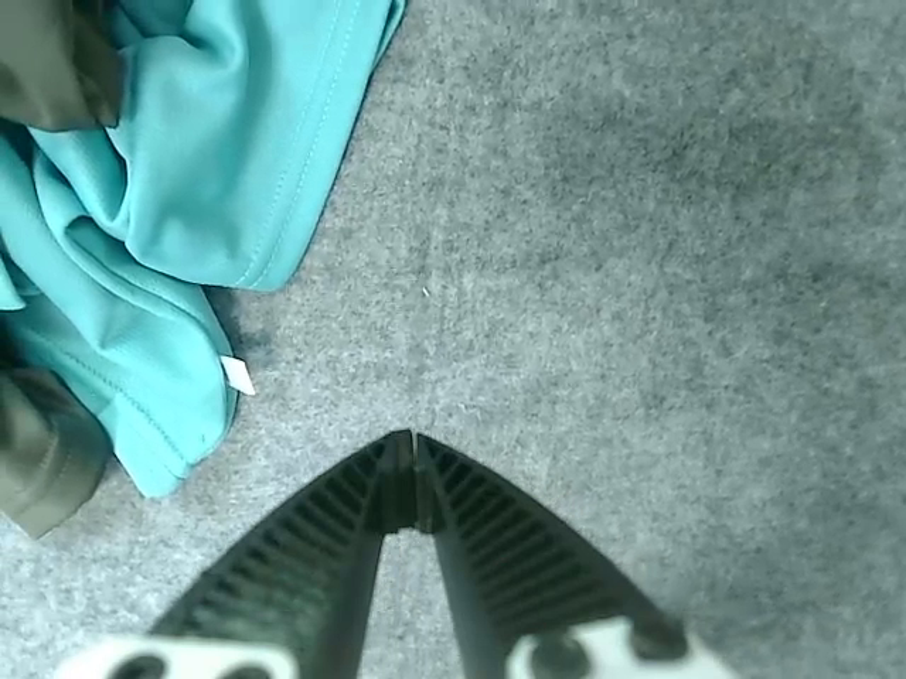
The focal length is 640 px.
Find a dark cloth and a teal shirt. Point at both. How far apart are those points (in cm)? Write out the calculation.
Dark cloth: pixel (43, 453), depth ≈ 21.3 cm
Teal shirt: pixel (214, 157), depth ≈ 19.6 cm
Offset across the image ≈ 11.3 cm
Depth offset = 21.3 − 19.6 = 1.7 cm
Straight-line distance = √(offset across the image² + depth offset²) = √(11.3² + 1.7²) = 11.4 cm
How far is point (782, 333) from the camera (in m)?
0.221
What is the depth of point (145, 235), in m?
0.189
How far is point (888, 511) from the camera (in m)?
0.234
